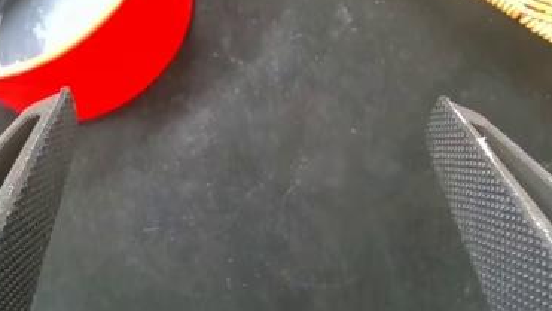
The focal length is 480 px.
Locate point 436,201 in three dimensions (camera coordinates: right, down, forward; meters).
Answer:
(0.068, 0.019, 0.218)

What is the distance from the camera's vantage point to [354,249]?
216 mm

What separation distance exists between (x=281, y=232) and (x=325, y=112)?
2.42 inches

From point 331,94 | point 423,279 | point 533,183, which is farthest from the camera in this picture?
point 331,94

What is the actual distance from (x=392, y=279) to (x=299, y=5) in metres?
0.144

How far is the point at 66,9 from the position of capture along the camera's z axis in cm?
28.1

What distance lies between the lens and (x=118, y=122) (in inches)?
9.86

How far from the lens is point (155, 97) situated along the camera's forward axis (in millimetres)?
252

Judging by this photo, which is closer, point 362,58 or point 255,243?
point 255,243

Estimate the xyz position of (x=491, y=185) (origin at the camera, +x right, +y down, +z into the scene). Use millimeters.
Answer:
(44, 6, 106)

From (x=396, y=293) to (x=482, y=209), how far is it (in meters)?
0.109

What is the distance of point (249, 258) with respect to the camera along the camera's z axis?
22.1 cm

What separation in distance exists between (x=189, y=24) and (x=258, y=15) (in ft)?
0.127

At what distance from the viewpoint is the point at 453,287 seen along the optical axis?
207 mm

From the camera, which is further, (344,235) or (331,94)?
(331,94)

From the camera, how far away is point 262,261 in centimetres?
21.9

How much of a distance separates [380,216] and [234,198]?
6.6 cm

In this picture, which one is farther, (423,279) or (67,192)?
(67,192)

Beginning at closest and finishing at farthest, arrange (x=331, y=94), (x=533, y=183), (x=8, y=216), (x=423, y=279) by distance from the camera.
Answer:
(x=8, y=216) < (x=533, y=183) < (x=423, y=279) < (x=331, y=94)

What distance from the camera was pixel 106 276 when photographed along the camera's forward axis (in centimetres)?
22.6

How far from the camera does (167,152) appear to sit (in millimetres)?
241

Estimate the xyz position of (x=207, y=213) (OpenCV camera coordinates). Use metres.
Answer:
(-0.033, 0.027, 0.229)

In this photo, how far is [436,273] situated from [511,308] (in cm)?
11.2
